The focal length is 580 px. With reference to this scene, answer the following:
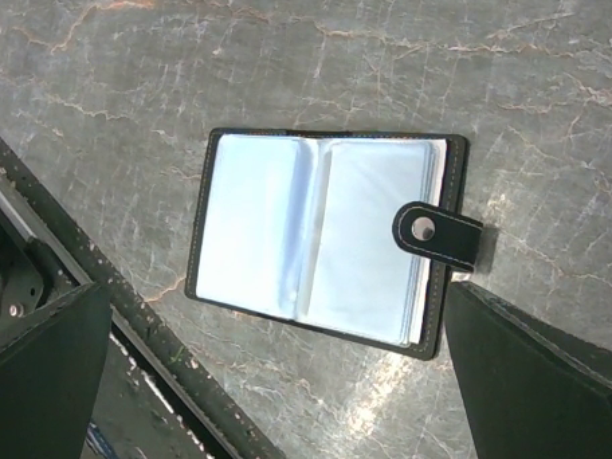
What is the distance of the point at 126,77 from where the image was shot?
41.1 cm

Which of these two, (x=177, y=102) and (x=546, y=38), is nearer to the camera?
(x=546, y=38)

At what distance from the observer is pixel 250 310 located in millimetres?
317

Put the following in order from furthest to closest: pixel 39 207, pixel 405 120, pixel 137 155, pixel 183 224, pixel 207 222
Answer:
pixel 39 207 → pixel 137 155 → pixel 183 224 → pixel 207 222 → pixel 405 120

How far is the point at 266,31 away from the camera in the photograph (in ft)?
1.125

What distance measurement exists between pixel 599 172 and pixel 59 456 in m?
0.219

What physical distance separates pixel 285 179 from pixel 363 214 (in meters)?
0.051

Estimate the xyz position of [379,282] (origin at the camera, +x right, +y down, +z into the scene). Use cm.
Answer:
(3.4, 2.5, 27.6)

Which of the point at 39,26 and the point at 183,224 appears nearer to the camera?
the point at 183,224

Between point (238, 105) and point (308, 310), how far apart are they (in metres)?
0.135

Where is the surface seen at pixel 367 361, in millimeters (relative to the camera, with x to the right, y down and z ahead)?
(29, 64, 283)

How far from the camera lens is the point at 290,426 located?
11.92 inches

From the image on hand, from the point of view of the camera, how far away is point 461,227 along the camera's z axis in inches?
9.64

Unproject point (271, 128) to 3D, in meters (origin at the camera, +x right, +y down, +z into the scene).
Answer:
(-0.020, -0.058, 0.332)

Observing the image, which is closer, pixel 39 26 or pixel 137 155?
pixel 137 155

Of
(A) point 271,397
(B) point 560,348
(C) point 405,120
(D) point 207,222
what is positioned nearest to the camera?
(B) point 560,348

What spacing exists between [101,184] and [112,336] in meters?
0.109

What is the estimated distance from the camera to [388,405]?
0.275 meters

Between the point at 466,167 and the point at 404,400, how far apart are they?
11.1 centimetres

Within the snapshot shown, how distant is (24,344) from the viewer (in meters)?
0.099

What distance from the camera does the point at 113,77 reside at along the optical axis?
1.378ft

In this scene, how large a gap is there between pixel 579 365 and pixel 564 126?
0.181 meters

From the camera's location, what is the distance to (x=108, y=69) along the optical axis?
424 millimetres
